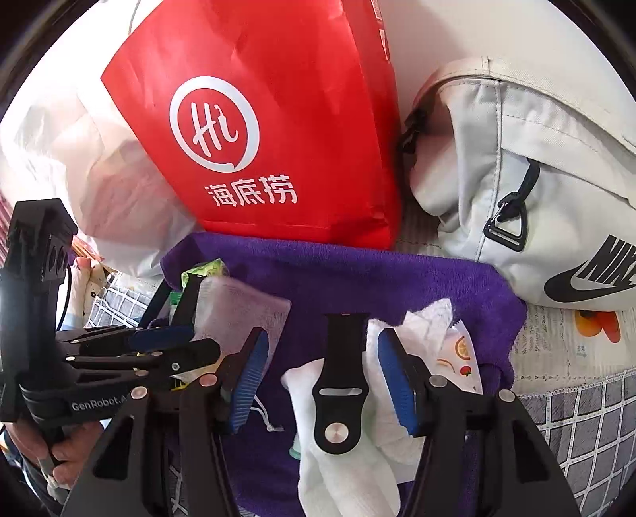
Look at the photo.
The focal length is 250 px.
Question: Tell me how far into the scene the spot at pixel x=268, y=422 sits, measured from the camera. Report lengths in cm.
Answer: about 15.5 cm

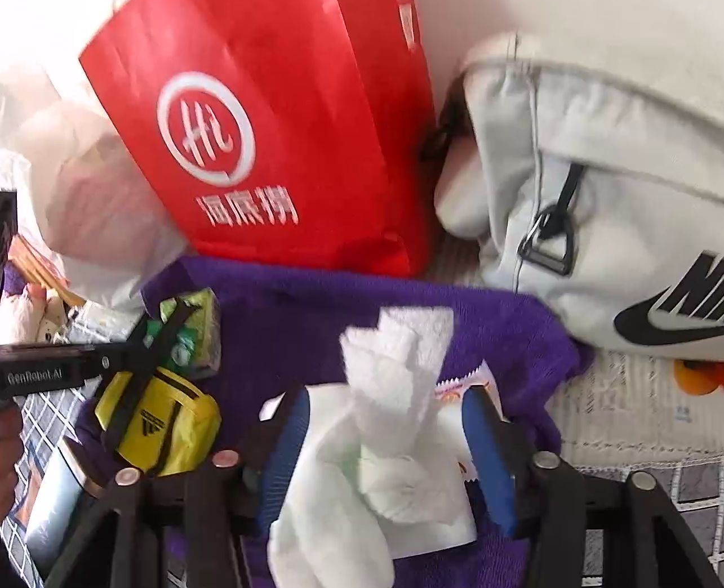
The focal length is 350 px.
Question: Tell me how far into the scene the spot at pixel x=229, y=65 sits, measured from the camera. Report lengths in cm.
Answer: about 14.8 cm

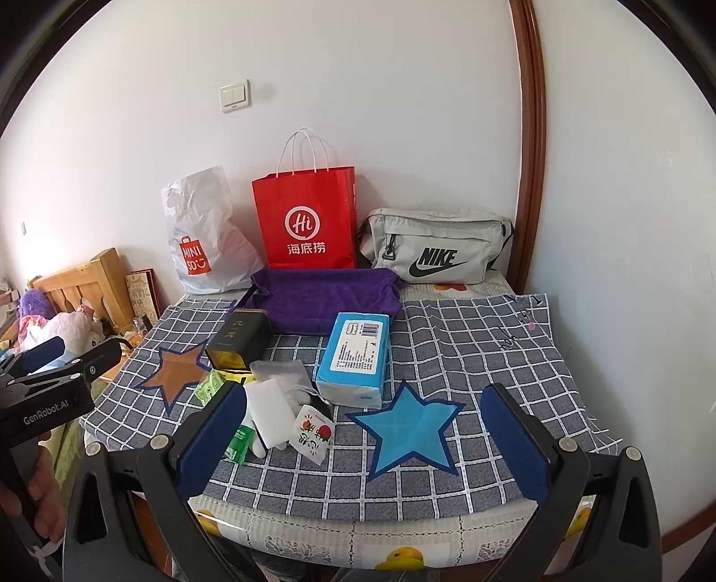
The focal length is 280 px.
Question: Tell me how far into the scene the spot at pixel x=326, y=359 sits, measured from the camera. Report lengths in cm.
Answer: about 39.4 cm

